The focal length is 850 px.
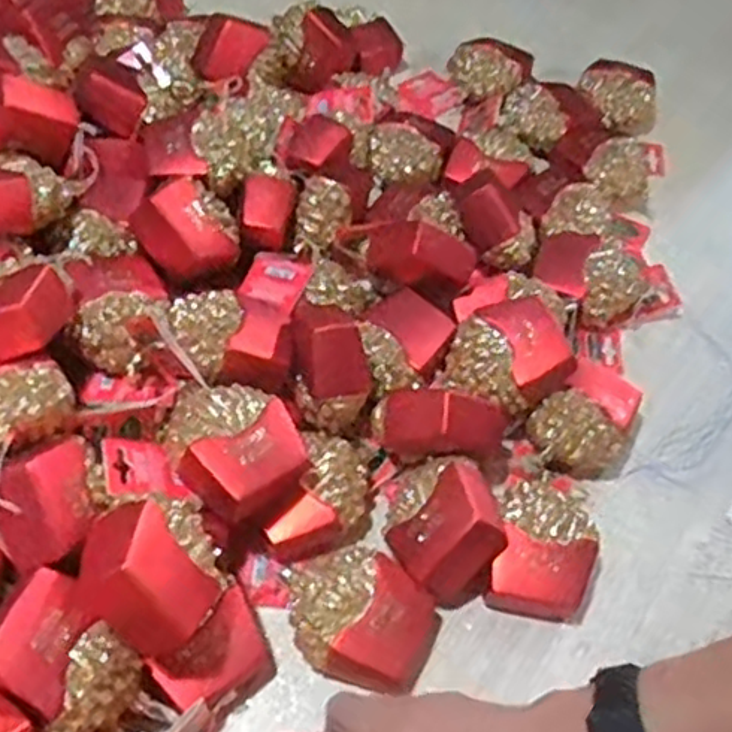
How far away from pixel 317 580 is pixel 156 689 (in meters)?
0.11

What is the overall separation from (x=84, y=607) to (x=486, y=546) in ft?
0.78

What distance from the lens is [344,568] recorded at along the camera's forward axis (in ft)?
1.72

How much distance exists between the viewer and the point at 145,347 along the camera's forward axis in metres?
0.57

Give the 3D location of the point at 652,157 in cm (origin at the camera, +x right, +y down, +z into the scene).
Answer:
(29.6, -21.5, 87.9)

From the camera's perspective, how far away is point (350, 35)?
33.64 inches

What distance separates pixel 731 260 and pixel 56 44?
0.90 meters

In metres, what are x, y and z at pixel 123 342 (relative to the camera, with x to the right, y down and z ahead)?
(-0.163, -0.016, 0.570)

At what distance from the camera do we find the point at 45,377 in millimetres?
506

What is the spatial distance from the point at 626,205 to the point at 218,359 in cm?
44.6

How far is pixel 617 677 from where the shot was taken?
41.9cm

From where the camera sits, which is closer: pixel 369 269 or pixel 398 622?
pixel 398 622

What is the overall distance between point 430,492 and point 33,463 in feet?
0.77

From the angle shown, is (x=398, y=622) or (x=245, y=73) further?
(x=245, y=73)

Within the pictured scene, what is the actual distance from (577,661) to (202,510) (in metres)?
0.26

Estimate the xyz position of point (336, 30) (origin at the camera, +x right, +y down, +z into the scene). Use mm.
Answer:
(-29, -329, 836)

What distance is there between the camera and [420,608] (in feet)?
1.69

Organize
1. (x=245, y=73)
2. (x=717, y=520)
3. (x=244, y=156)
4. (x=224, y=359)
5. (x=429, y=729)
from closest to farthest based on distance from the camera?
(x=429, y=729), (x=224, y=359), (x=717, y=520), (x=244, y=156), (x=245, y=73)

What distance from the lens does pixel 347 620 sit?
0.50 metres

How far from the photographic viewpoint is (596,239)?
0.71 meters

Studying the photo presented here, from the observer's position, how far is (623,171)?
80.0 cm

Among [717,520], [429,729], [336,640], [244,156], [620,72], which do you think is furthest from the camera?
[620,72]

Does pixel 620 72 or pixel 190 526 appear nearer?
pixel 190 526
